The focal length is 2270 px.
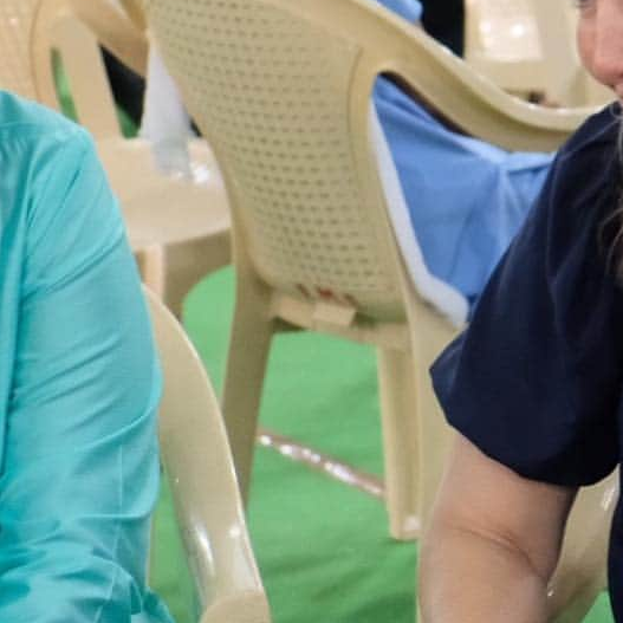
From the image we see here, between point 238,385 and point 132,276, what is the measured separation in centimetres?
124

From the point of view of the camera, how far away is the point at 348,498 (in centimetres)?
359

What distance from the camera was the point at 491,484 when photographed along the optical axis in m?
1.81

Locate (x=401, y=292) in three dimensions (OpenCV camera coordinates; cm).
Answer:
(12, -2, 295)

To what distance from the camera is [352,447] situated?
3.84 metres

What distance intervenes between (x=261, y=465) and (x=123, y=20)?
0.79 metres

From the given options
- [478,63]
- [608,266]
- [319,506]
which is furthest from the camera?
[478,63]

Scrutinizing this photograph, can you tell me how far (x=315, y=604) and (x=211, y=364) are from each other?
47.3 inches

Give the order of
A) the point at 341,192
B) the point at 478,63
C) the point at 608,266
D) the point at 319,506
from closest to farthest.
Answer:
the point at 608,266
the point at 341,192
the point at 319,506
the point at 478,63

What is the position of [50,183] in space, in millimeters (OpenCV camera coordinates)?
(-222, -108, 1924)

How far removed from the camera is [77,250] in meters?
1.91

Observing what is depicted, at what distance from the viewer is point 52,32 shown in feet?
11.6

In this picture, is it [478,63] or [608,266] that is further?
[478,63]

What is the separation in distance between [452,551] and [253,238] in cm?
138

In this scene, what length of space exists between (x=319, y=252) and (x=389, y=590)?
0.54 m

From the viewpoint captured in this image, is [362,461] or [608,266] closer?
[608,266]

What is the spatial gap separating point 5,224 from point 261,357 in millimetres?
1310

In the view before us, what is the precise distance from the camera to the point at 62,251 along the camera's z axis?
1.90 m

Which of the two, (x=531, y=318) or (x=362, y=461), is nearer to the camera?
(x=531, y=318)

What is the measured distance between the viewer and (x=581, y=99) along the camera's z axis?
385 cm

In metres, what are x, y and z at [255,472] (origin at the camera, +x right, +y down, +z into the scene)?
(-0.09, 0.26, 3.71)

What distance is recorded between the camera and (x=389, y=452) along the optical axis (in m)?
3.36

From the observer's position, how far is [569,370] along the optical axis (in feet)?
5.78
